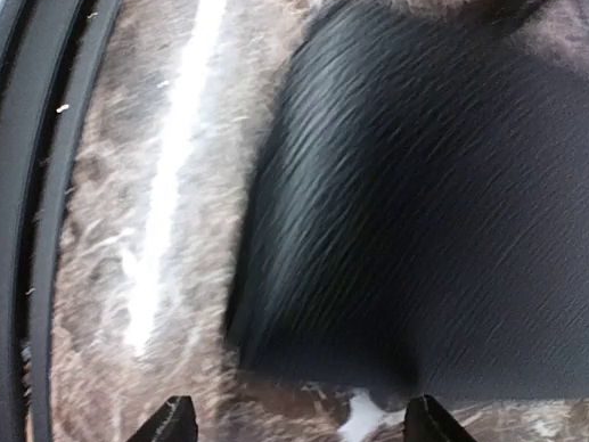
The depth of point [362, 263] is 10.6 cm.
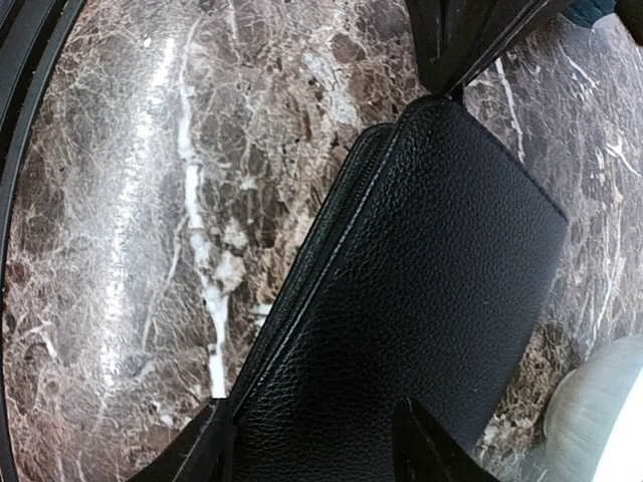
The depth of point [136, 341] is 11.6 cm.
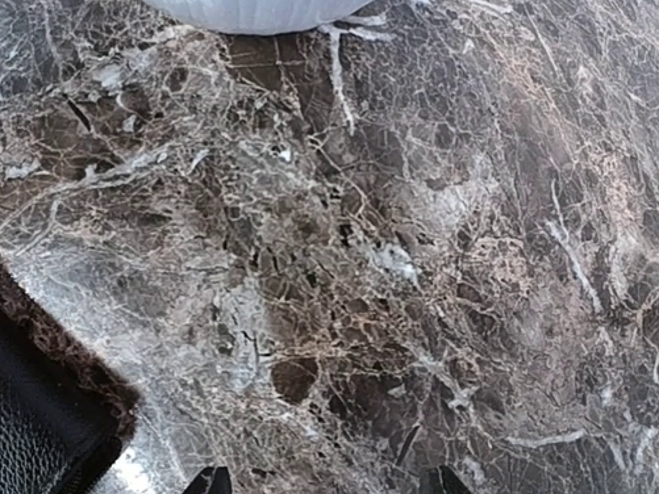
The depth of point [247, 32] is 12.8 cm.
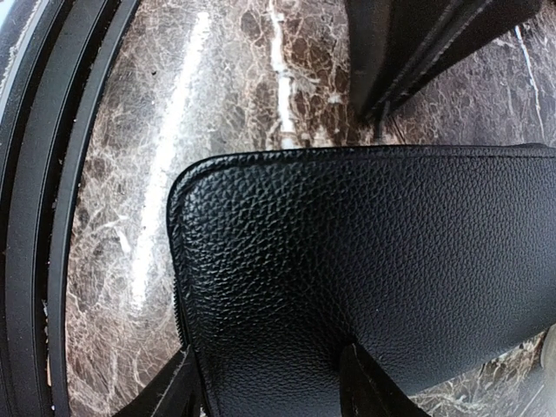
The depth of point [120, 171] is 11.1 cm.
